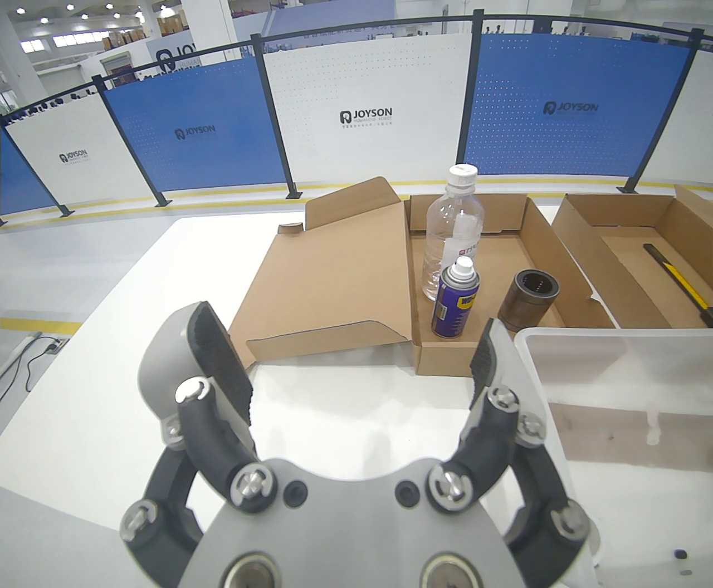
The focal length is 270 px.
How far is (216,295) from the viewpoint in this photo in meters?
0.464

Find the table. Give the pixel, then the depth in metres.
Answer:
(211,275), 0.504 metres

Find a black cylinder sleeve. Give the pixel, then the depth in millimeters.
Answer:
[528,298], 307 millimeters

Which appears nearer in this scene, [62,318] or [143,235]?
[62,318]

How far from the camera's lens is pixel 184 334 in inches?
3.59

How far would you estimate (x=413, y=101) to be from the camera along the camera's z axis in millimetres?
1921

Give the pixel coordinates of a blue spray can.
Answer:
[455, 300]

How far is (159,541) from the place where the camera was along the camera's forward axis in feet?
0.192

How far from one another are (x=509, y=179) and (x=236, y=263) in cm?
255.6

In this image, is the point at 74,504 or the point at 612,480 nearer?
the point at 612,480

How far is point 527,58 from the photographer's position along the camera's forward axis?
162.4 cm

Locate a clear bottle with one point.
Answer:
(454,234)

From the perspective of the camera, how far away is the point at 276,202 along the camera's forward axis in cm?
247.6

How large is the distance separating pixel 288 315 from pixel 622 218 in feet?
2.064

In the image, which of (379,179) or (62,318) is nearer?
(379,179)

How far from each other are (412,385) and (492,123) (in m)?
2.411

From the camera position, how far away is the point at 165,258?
56.0 cm

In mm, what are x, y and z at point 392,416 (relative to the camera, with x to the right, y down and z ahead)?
(47, 125, 299)

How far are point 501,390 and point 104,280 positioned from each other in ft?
8.780

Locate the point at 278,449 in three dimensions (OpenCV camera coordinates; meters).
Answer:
(-0.080, 0.157, 0.287)

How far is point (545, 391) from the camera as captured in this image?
0.972 ft
